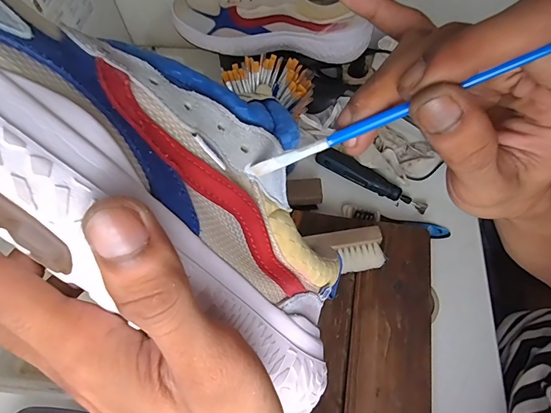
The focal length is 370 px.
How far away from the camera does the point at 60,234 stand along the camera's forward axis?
10.0 cm

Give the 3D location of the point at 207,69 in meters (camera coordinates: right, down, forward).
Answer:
(-0.139, -0.281, 0.769)

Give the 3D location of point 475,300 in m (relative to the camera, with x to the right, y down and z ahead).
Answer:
(0.254, 0.119, 0.464)

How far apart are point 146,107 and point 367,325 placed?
1.177 ft

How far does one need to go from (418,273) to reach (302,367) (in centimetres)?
30.1

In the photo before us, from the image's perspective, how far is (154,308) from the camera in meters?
0.106

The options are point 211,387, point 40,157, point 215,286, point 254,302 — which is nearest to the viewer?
point 40,157

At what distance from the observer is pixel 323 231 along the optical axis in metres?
0.441

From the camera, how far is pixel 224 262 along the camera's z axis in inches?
6.26

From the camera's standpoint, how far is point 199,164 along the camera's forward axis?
15.6 cm

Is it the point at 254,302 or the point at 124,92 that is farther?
the point at 254,302

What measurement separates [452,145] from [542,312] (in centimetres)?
52.7

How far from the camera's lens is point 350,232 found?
0.441 m

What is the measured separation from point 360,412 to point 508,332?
0.270 meters

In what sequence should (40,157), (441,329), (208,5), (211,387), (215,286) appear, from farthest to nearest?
(208,5)
(441,329)
(215,286)
(211,387)
(40,157)

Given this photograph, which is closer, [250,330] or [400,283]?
[250,330]

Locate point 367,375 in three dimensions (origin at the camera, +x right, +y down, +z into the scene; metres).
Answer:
(0.099, 0.182, 0.395)

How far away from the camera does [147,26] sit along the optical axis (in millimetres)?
690

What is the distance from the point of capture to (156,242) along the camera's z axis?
106 mm

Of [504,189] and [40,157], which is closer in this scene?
[40,157]

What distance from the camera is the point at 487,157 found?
5.39 inches

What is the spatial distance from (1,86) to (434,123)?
13.2cm

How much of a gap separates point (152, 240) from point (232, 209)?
6.6cm
